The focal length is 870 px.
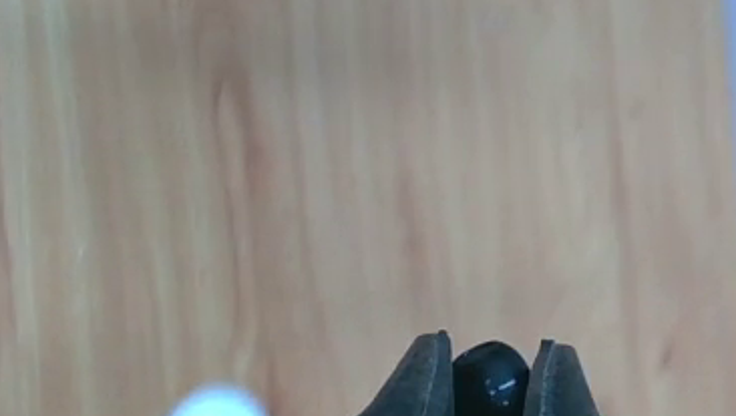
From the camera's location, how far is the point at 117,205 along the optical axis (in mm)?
347

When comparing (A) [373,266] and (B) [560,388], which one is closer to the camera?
(B) [560,388]

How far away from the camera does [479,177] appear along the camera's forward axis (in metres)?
0.435

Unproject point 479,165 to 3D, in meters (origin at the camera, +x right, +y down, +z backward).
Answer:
(0.058, -0.021, -0.436)

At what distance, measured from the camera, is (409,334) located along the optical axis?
0.406 m

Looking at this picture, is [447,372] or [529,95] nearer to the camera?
[447,372]

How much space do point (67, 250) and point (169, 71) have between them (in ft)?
0.264

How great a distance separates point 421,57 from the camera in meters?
0.424

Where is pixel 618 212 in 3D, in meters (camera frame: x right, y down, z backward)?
(0.145, 0.002, -0.485)

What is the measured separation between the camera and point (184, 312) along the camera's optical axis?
13.97 inches

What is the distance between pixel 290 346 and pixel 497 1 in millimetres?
210

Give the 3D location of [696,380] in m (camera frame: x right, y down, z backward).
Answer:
(0.204, 0.107, -0.507)

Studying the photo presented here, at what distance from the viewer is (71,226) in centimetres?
33.8

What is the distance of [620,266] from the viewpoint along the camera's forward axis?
0.481m

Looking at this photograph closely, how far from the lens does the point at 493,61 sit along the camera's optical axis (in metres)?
0.448

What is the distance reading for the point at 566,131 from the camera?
46.9 cm

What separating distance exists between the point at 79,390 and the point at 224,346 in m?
0.056

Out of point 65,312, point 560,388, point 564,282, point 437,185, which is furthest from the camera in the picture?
point 564,282

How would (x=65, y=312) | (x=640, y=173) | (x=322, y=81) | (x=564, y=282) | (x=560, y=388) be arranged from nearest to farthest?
(x=560, y=388)
(x=65, y=312)
(x=322, y=81)
(x=564, y=282)
(x=640, y=173)

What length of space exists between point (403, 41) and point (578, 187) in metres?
0.130

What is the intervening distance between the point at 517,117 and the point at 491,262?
0.079 m

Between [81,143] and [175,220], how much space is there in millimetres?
44
